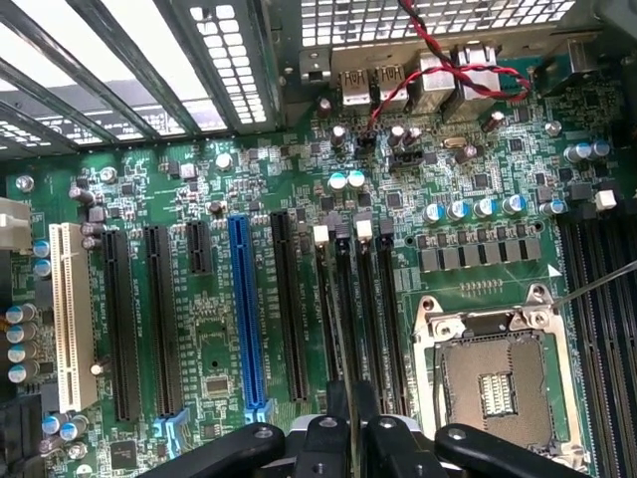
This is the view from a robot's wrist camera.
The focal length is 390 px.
[request] Tell me how far into the scene the empty processor socket sits, measured from the camera. Reply in plain English.
[reply] About 19.0cm from the camera.
[request] i need the depth for the spot at (464, 398)
Reply in plain English.
[reply] 18.9cm.
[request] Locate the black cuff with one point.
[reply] I don't see a black cuff.
[request] camera to the spot at (124, 400) distance pls
Reply in plain English.
[reply] The depth is 18.0cm.
